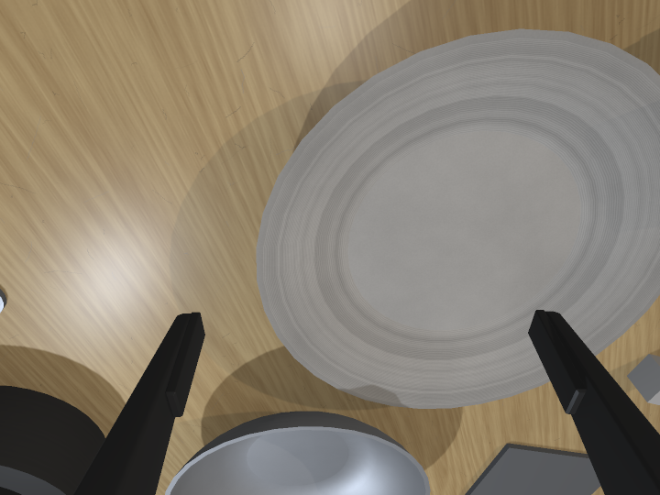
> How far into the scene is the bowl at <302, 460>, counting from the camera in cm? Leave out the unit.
34.3
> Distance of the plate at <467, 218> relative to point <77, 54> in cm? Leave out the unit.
18.7
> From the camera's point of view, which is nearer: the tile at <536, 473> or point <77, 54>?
point <77, 54>
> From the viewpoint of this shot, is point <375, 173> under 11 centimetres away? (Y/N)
N
